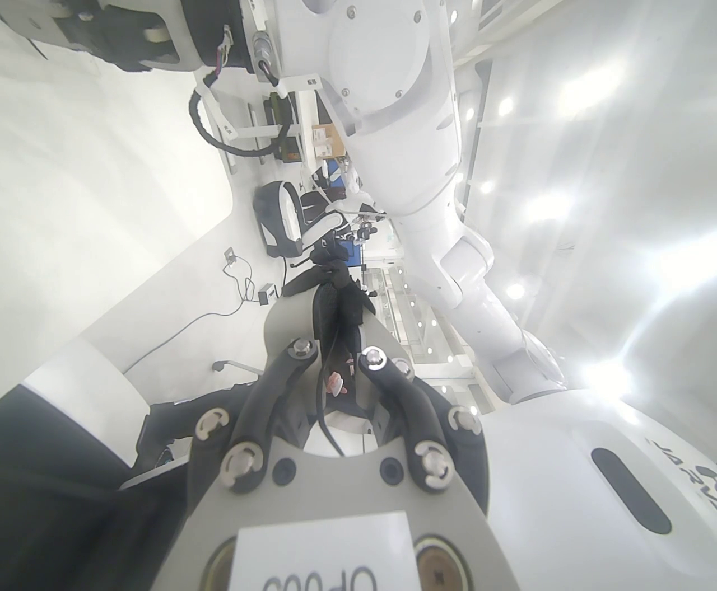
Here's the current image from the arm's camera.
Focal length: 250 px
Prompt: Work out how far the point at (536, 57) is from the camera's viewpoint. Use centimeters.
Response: 413.3 centimeters.

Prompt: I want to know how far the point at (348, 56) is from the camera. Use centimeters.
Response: 18.2 centimeters.

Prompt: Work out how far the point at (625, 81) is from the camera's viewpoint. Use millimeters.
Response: 3256 millimeters.

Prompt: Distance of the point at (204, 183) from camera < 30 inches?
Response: Yes.

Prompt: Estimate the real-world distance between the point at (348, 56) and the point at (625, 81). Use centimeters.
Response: 544.4 centimeters.

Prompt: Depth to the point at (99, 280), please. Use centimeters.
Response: 25.7 centimeters.

